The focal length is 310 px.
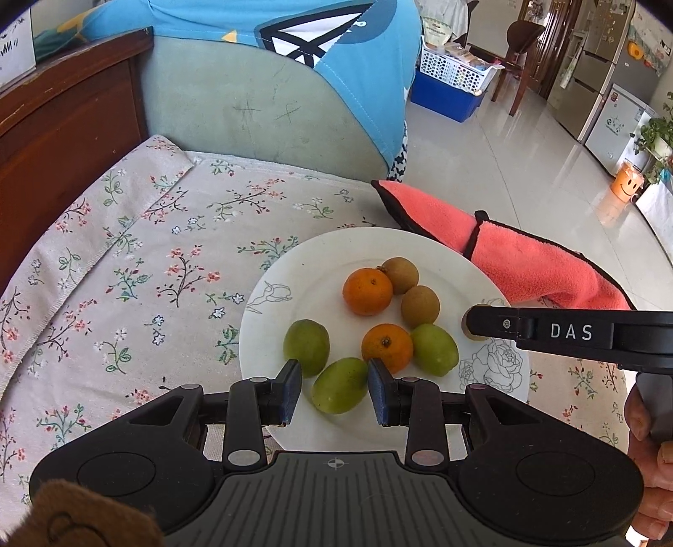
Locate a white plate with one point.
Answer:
(320, 261)

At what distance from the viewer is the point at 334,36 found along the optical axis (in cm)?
22.1

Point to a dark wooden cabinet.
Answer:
(63, 110)

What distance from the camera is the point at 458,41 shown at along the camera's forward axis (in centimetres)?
165.3

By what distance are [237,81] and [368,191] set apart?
0.629 feet

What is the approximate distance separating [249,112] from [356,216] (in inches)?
6.71

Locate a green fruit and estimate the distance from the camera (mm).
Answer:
(340,391), 162 mm

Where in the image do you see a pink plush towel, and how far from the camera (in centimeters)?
(526,257), 25.0 centimeters

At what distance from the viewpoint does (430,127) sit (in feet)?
4.26

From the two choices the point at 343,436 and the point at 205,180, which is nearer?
the point at 343,436

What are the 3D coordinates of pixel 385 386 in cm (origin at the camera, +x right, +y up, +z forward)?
(1.8, -3.5, 11.0)

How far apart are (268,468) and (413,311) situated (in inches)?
6.49

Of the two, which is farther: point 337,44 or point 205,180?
point 205,180

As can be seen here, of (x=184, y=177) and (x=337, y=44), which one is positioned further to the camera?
(x=184, y=177)

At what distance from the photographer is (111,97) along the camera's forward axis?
0.732ft

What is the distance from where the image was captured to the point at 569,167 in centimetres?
148.0

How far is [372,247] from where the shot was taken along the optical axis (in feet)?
0.83

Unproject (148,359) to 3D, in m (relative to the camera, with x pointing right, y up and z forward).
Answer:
(-0.127, -0.046, 0.181)

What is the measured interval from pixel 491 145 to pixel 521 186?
359 mm

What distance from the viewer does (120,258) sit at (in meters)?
0.23

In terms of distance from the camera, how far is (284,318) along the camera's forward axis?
0.678 ft
